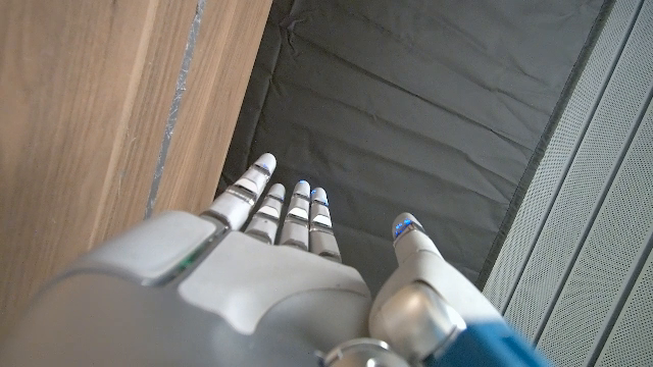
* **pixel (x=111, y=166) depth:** 26.1 centimetres
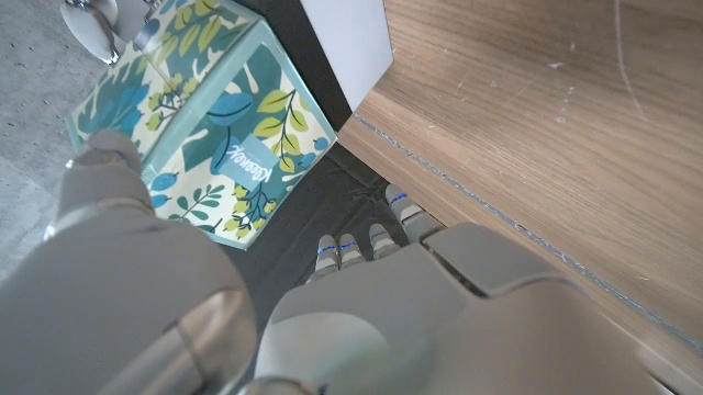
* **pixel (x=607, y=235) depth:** 20.2 centimetres
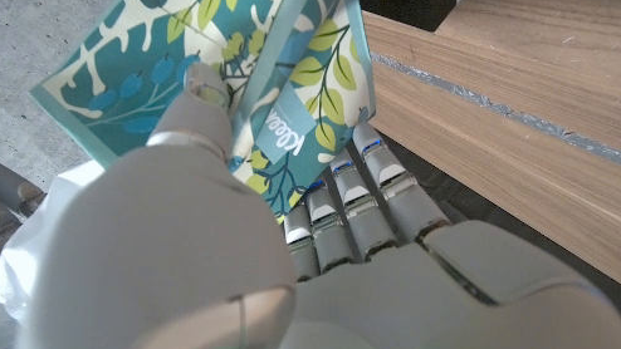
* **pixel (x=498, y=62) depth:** 27.7 centimetres
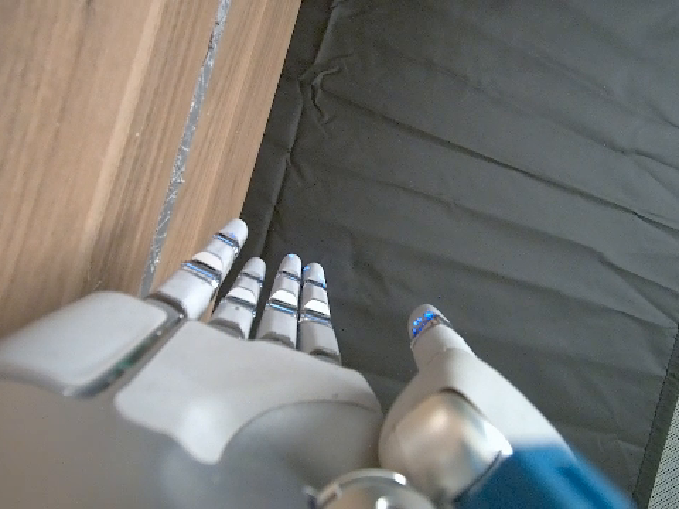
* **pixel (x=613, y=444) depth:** 57.5 centimetres
